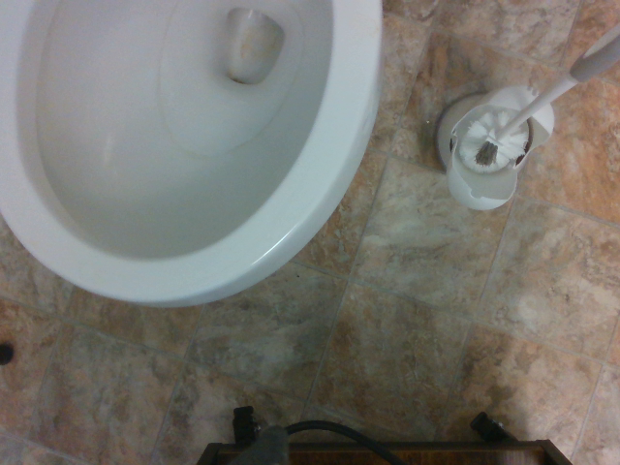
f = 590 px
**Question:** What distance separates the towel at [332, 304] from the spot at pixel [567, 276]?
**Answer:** No towel in view

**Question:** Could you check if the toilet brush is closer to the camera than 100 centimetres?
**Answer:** Yes

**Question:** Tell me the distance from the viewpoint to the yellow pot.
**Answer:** No yellow pot visible

